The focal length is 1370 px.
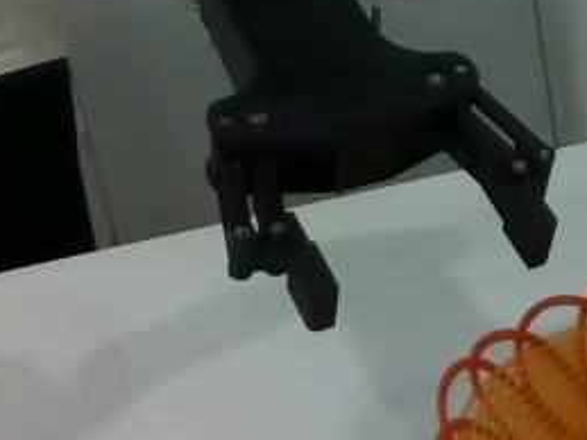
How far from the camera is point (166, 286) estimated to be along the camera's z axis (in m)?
0.721

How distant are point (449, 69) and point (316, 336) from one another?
23.6 cm

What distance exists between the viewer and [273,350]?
62.3cm

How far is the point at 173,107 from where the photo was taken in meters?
2.034

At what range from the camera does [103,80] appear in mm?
2005

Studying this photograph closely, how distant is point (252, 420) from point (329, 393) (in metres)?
0.034

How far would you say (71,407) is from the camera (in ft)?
2.008

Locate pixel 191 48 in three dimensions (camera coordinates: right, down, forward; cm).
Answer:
(-14.7, -24.8, 201.2)

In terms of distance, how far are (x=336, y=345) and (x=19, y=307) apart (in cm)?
20.0

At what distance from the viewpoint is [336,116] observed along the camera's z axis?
40.1cm

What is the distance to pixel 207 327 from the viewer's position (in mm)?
663

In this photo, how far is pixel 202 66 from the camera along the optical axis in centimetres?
202.2

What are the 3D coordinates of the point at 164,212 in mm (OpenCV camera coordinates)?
(-190, -13, 2084)

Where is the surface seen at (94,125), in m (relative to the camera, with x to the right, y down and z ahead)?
(-0.283, -0.136, 2.025)

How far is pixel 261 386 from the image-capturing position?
0.591 metres

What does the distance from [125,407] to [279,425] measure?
7.8cm
